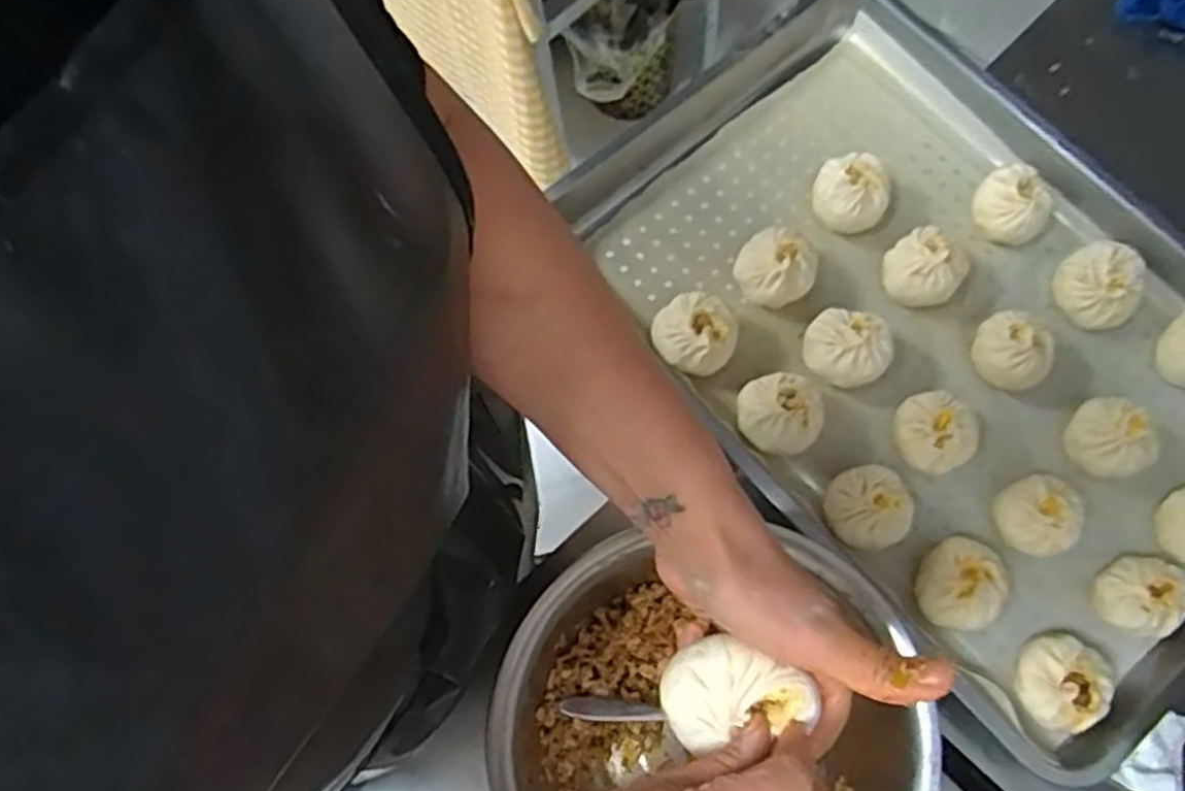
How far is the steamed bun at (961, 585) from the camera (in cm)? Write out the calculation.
Edge pixels: (961, 536), (961, 634)
True size ≈ 7.1 cm
Apparent size = 634 − 536 = 98 px
Focal length ≈ 810 px
Distance = focal length × true size ÷ apparent size = 810 × 7.1 ÷ 98 = 58.7 cm
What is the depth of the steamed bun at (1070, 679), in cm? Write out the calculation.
Edge pixels: (1064, 632), (1064, 739)
True size ≈ 7.5 cm
Apparent size = 739 − 632 = 107 px
Distance = focal length × true size ÷ apparent size = 810 × 7.5 ÷ 107 = 56.8 cm
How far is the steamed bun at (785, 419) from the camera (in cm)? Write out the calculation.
Edge pixels: (735, 414), (825, 414)
True size ≈ 6.8 cm
Apparent size = 825 − 735 = 90 px
Distance = focal length × true size ÷ apparent size = 810 × 6.8 ÷ 90 = 61.2 cm
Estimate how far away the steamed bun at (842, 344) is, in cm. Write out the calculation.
Edge pixels: (801, 349), (895, 349)
True size ≈ 7.4 cm
Apparent size = 895 − 801 = 94 px
Distance = focal length × true size ÷ apparent size = 810 × 7.4 ÷ 94 = 63.8 cm
